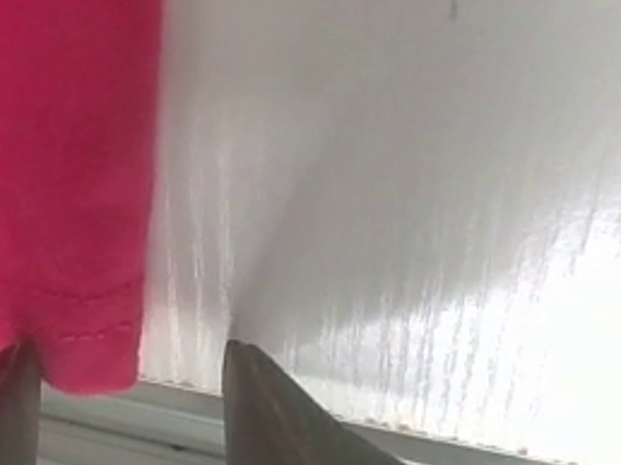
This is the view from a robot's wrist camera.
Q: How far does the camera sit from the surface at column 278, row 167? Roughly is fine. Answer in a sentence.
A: The surface at column 278, row 167 sits about 14 centimetres away.
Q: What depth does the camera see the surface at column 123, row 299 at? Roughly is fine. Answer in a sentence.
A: The depth is 15 centimetres.
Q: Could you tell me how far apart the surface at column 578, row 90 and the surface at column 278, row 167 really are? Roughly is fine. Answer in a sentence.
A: I'd say 4 centimetres.
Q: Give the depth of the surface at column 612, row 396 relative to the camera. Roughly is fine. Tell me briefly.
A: Looks like 15 centimetres.
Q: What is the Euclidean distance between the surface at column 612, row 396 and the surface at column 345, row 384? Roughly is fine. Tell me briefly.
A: Roughly 4 centimetres in a straight line.
